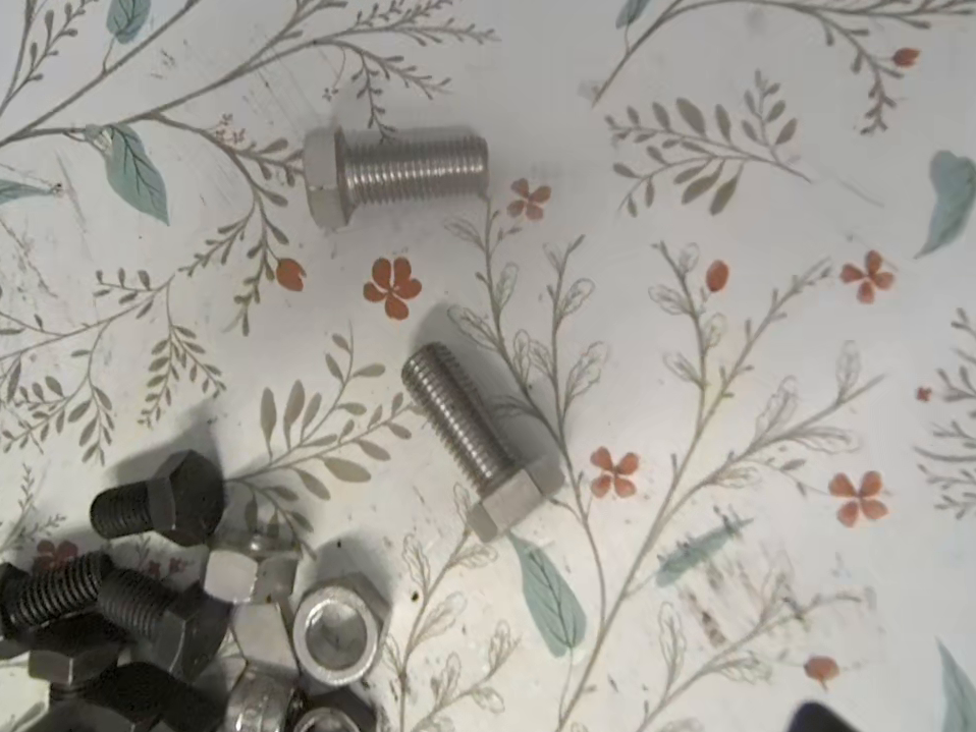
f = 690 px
[request] Checking: how far is the loose silver screw from my camera right now in metres?
[reply] The camera is 0.178 m from the loose silver screw.
[request] Can you estimate how wide the heaped nuts actually is in metres?
[reply] About 0.024 m across.
[request] How far off is the heaped nuts from whoever took this picture in metres?
[reply] The heaped nuts sits about 0.185 m away.
